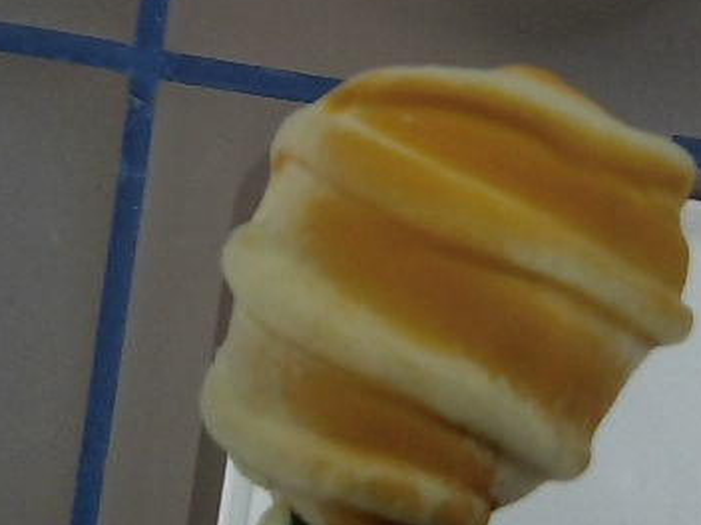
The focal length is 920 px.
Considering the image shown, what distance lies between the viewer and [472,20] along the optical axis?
0.317m

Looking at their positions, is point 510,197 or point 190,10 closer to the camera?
point 510,197

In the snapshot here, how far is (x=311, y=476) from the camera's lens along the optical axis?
11.7cm

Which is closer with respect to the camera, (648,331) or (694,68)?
(648,331)

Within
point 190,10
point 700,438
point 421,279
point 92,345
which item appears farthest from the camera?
point 700,438

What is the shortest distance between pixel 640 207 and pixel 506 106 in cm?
2.2

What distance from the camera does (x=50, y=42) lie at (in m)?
0.307

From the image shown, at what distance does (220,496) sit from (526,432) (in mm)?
249

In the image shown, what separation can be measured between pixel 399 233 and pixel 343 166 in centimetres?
1.2

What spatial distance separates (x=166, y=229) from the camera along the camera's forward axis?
32.5 cm

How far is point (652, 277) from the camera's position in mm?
123

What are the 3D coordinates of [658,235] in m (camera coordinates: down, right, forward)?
(-0.004, 0.040, 0.123)

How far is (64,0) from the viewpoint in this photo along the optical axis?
0.304 meters

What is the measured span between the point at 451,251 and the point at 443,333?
0.010 metres

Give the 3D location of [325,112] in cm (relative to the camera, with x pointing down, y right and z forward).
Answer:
(-2.1, -0.3, 12.6)

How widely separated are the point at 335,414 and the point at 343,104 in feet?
0.137

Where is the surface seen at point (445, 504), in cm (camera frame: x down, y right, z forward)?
(3.0, 1.2, 11.9)

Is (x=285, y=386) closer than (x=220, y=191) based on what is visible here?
Yes

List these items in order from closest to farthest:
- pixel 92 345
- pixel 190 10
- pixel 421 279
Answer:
1. pixel 421 279
2. pixel 190 10
3. pixel 92 345

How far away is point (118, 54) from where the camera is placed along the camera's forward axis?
31.0cm

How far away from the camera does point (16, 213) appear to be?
0.319m

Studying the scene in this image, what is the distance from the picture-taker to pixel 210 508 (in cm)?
34.9

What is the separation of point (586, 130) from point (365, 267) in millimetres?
34
